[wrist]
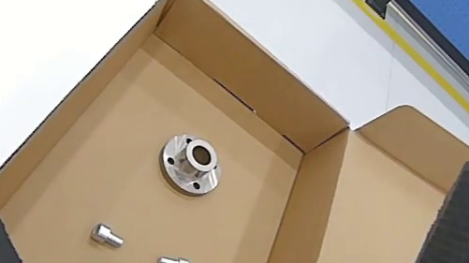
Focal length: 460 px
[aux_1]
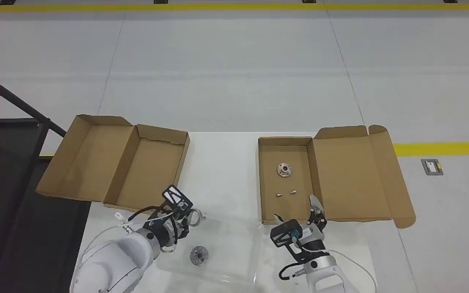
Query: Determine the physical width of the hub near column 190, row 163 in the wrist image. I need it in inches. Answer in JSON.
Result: {"estimate_in": 1.8}
